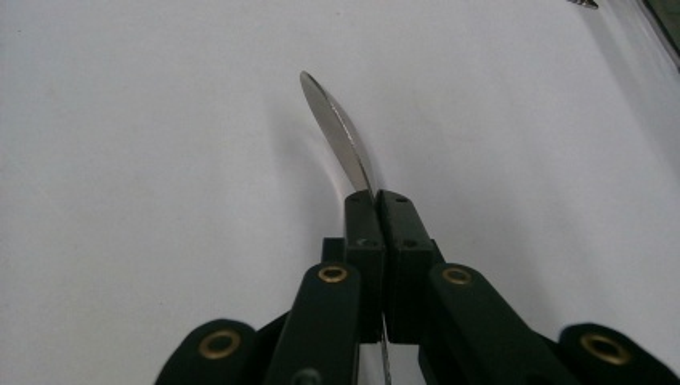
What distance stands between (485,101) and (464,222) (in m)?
0.049

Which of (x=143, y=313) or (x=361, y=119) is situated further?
(x=361, y=119)

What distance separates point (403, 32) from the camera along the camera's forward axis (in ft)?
0.456

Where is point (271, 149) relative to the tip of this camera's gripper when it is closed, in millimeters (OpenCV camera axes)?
(-32, -21, 6)

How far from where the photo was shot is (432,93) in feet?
0.429

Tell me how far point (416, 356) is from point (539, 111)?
0.339 feet

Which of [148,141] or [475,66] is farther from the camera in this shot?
[475,66]

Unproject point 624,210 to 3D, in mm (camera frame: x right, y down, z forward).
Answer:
(101, 7, 122)

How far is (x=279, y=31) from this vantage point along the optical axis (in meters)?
0.134

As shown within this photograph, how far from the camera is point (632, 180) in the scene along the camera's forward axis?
0.126m

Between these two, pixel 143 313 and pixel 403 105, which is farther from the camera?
pixel 403 105

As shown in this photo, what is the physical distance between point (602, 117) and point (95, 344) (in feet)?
0.613

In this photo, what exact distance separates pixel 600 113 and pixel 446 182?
0.072 metres

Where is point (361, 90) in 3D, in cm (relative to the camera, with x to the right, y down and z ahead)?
(0.8, -3.7, 12.8)

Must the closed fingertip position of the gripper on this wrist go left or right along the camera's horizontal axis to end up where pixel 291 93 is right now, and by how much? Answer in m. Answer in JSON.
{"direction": "left", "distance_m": 0.026}

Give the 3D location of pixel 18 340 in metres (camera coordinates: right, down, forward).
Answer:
(-0.087, 0.040, 0.094)

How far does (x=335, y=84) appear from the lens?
129 mm

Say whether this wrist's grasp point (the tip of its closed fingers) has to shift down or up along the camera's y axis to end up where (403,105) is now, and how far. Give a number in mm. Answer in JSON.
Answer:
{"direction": "up", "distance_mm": 39}

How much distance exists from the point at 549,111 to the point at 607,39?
0.165 ft

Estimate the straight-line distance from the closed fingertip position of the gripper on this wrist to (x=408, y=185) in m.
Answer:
0.017

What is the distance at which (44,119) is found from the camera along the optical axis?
114mm

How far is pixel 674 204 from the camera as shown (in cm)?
12.4

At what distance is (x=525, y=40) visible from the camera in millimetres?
143

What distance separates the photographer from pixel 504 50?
0.461 feet

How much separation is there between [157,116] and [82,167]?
0.092ft
